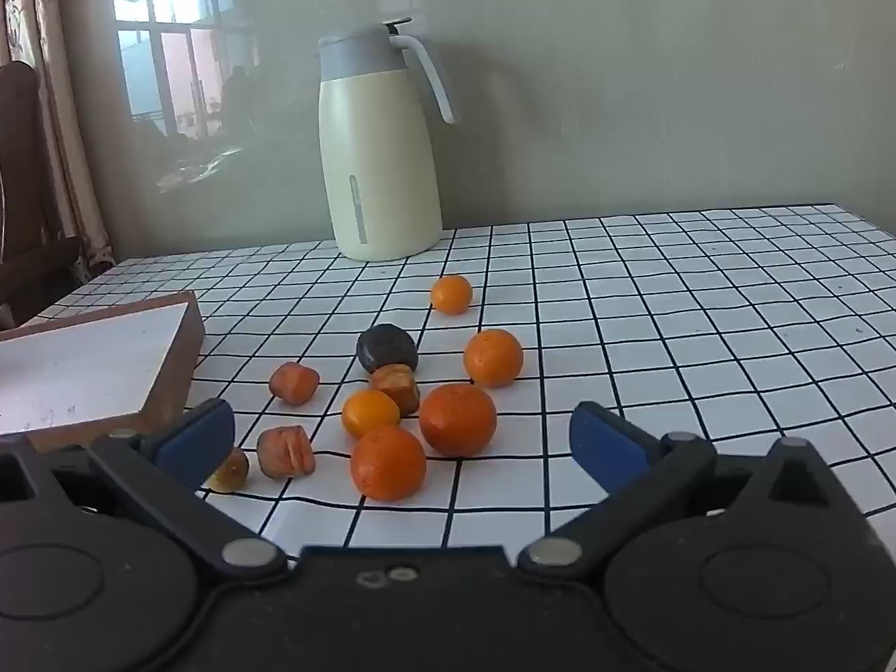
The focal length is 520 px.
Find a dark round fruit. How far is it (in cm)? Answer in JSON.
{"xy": [383, 345], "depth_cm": 36.4}
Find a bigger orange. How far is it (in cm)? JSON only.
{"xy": [491, 357], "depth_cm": 32.6}
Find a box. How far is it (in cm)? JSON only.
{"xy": [86, 376], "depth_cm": 41.8}
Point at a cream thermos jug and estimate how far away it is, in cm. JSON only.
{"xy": [375, 147], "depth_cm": 56.4}
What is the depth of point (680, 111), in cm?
59.6
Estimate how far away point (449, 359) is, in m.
0.383
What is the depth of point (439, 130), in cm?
67.4
